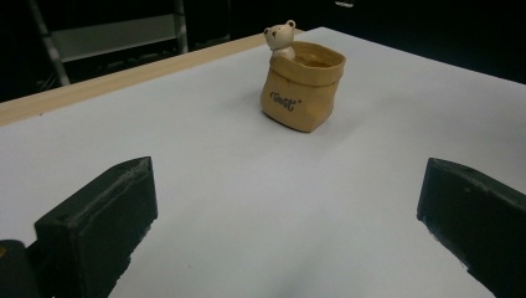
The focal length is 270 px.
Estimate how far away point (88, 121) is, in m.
0.288
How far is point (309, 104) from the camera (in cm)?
28.1
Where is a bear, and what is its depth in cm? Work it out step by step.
Position in the image: (278, 34)
Edge pixels: (278, 54), (279, 25)
Size in the image = sqrt((279 - 278)^2 + (54 - 25)^2) = 29 px
Actual size: about 2.8 cm
Depth = focal length * actual size / size in the image = 270 * 2.8 / 29 = 26.1 cm
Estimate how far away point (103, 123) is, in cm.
28.8
